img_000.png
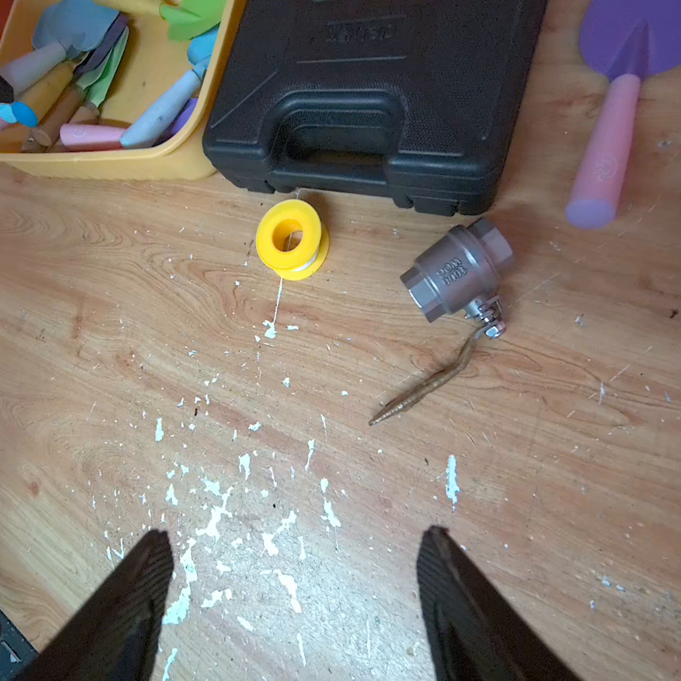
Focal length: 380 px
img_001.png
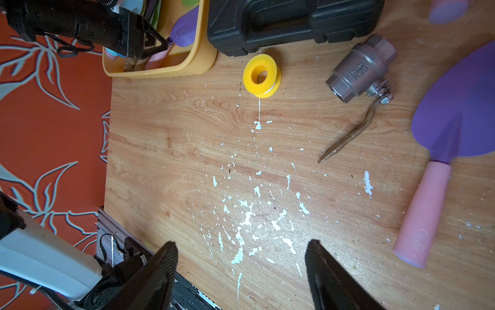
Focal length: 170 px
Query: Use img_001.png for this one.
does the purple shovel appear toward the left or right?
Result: Right.
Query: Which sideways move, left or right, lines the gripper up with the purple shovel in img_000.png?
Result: Right.
